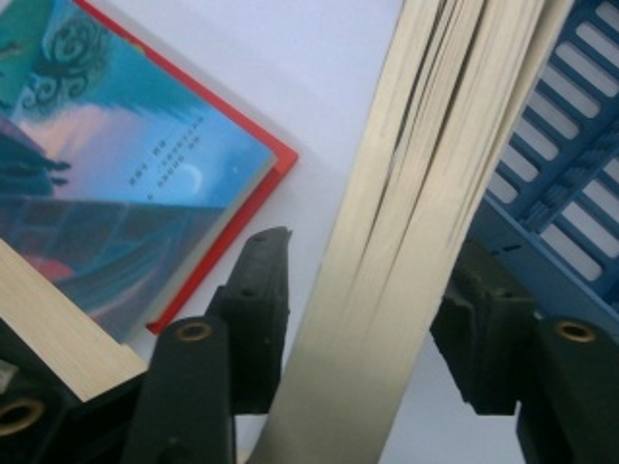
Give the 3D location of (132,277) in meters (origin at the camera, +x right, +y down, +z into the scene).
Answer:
(-0.121, 0.031, 0.289)

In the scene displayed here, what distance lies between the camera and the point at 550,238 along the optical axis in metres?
0.309

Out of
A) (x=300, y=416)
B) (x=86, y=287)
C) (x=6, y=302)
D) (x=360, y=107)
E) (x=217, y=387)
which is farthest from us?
(x=6, y=302)

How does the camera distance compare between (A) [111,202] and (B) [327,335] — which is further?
(A) [111,202]

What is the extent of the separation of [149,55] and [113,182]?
0.122 meters

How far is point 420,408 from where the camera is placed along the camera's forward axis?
0.304 metres

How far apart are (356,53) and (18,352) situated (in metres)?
0.448

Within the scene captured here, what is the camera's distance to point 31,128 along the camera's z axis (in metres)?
0.310

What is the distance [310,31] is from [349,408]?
328 millimetres

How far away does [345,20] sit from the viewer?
0.349 m

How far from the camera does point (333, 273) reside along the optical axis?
0.077 m

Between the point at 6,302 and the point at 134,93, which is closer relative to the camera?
the point at 134,93

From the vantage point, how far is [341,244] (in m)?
0.077

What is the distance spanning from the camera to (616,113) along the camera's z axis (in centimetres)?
31.7

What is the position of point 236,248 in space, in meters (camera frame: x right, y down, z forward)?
(-0.056, 0.013, 0.329)

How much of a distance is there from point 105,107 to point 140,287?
13.3 cm

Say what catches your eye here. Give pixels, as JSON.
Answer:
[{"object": "page block", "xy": [412, 203]}]

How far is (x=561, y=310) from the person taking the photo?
0.263 meters
